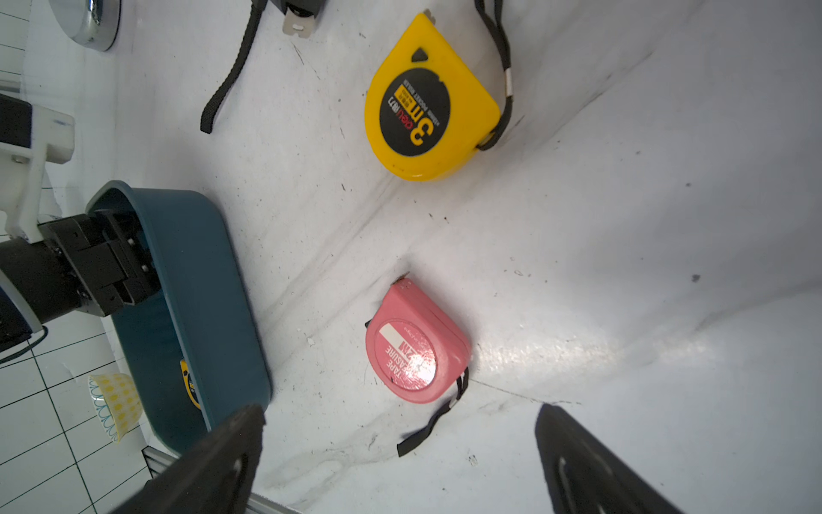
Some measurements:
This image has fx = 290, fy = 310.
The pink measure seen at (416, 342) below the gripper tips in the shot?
No
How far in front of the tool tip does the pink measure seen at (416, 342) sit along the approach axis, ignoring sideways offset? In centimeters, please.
About 6 cm
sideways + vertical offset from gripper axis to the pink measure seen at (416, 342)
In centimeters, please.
1 cm right, 3 cm down
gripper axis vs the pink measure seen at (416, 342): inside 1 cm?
No
